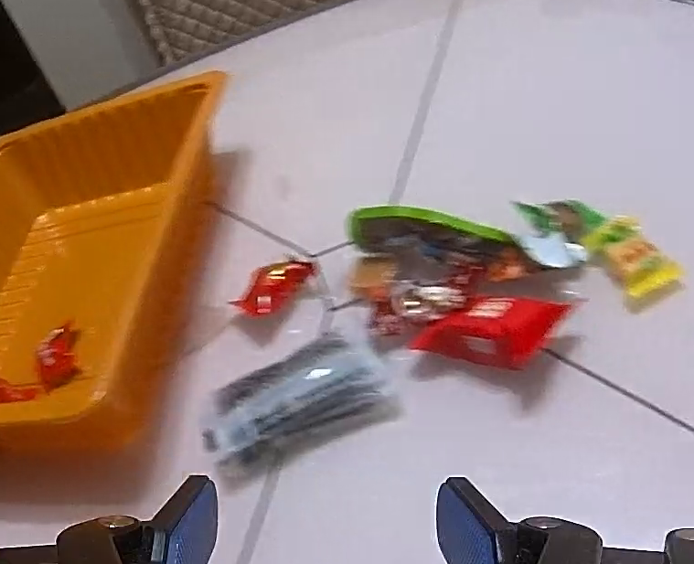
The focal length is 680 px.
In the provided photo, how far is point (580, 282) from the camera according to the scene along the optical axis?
0.324m

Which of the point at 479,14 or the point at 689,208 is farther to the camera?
the point at 479,14

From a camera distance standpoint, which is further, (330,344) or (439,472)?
(330,344)

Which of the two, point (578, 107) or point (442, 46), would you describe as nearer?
point (578, 107)

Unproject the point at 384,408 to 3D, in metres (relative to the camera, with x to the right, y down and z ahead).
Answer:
(0.017, 0.057, 0.306)

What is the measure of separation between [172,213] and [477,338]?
0.551ft

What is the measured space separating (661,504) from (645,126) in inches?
9.75

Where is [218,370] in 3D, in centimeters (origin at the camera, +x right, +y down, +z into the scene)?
(-6.7, 4.6, 35.0)

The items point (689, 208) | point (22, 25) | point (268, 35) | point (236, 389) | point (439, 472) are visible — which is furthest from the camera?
point (22, 25)

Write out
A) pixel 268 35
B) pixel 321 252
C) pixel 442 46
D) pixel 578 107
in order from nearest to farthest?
1. pixel 321 252
2. pixel 578 107
3. pixel 442 46
4. pixel 268 35

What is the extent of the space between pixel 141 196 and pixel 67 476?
0.748 ft

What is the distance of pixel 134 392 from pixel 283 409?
0.082 meters

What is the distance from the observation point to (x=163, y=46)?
1.161 meters

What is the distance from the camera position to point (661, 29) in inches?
18.36

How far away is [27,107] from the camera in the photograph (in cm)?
263.7

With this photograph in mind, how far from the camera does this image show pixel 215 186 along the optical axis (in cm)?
46.8

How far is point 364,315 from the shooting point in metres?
0.348

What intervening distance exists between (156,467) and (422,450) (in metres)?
0.131

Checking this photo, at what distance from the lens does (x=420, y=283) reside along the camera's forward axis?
0.335 metres

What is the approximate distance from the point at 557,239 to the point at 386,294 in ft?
0.294

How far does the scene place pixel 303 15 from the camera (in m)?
0.639

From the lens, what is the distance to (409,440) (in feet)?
0.956

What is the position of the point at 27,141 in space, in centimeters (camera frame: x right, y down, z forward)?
(-24.4, -11.2, 47.8)
